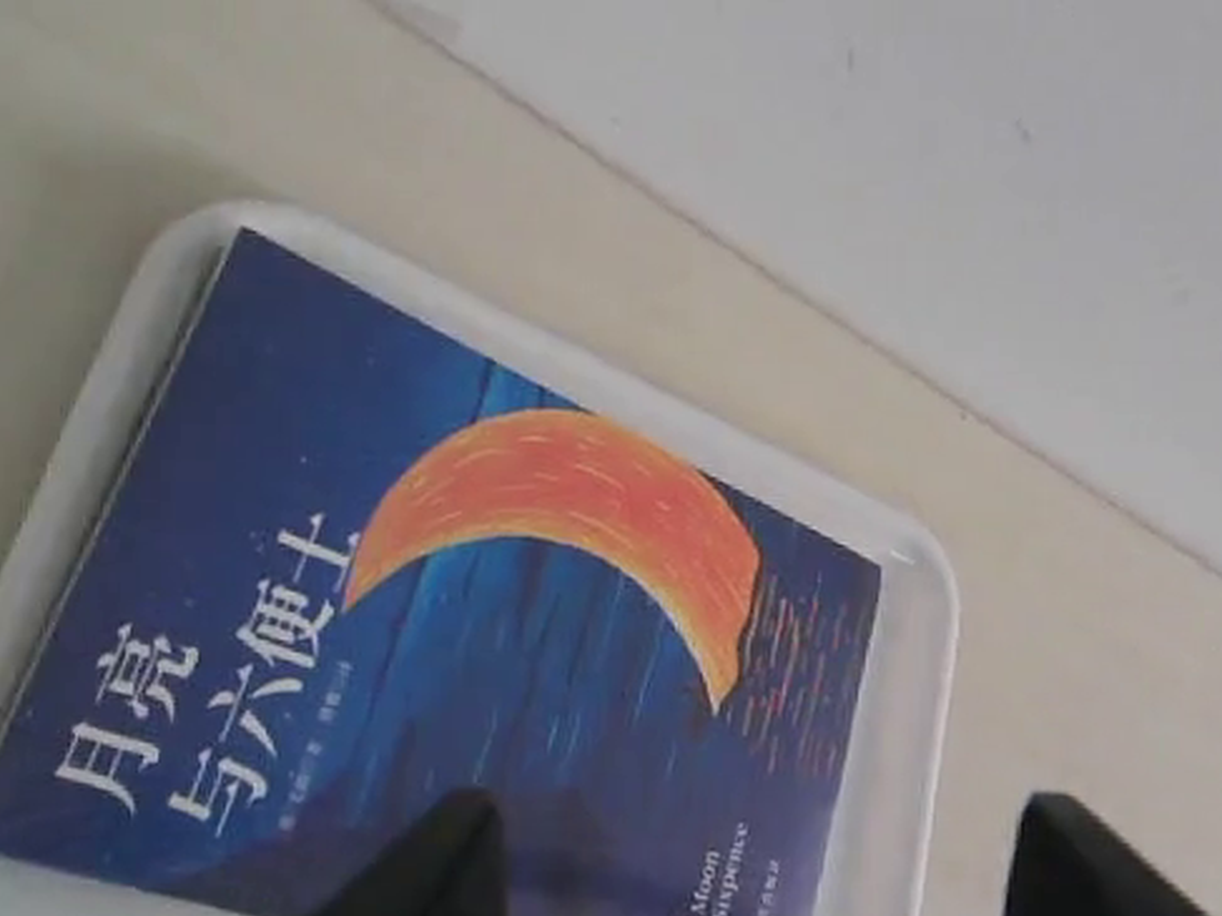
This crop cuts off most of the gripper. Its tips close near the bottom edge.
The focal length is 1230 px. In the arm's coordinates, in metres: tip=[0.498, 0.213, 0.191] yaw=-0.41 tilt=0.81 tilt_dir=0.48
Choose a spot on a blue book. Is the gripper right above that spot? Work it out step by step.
Blue book: pixel (385, 578)
Going straight down, the gripper lands at: (275, 860)
Gap right in the picture ≈ 0.017 m
Gap up in the picture ≈ 0.065 m
Picture right, in the arm's axes = (cos(yaw), sin(yaw)) = (cos(-0.41), sin(-0.41)) = (0.917, -0.399)
Picture up, in the arm's axes = (-sin(yaw), cos(yaw)) = (0.399, 0.917)
Move = gap right × picture right + gap up × picture up = 0.017 × (0.917, -0.399) + 0.065 × (0.399, 0.917) = (0.042, 0.053) m
New position = tip + move = (0.498, 0.213) + (0.042, 0.053) = (0.540, 0.266) m
Length of the move = √(0.042² + 0.053²) = 0.068 m
Lined up (within 0.02 m)? 0.068 ≥ 0.02, so no
